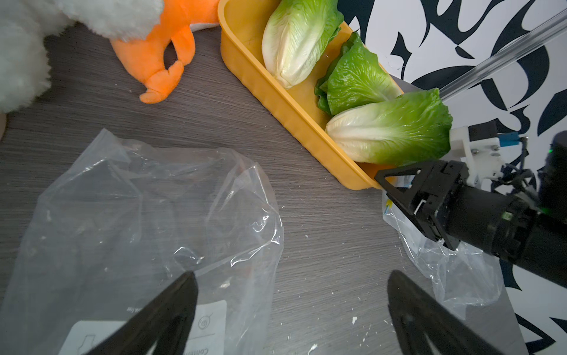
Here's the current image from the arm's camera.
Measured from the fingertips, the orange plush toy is 11.7 inches away.
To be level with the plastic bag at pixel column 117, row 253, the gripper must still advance 2.9 inches.
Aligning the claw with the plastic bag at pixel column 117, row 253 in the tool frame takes 6.5 inches to the left and 2.5 inches down.
